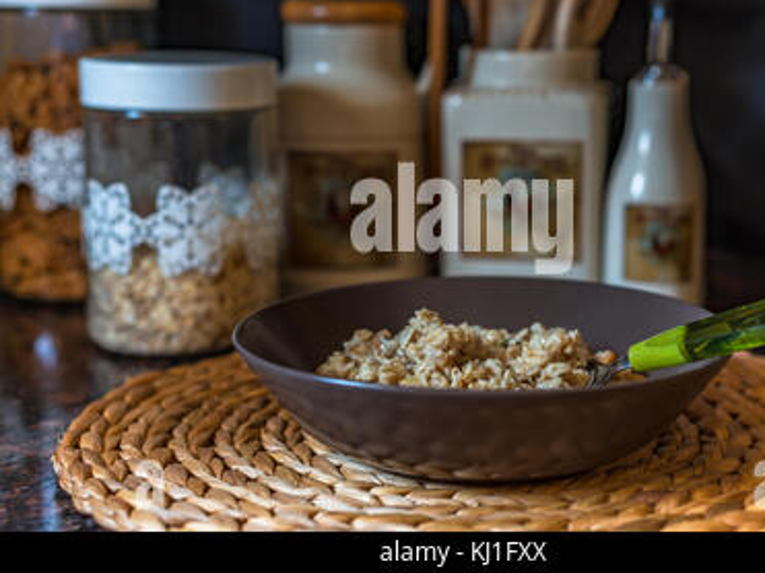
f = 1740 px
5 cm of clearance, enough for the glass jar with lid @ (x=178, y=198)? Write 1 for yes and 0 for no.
0

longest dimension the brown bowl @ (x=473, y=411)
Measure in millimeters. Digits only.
193

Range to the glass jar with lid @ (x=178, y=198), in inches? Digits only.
38.1

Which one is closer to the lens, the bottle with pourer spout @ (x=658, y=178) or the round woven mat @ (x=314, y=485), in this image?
round woven mat

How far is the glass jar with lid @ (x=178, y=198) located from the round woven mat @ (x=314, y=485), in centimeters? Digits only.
25.4

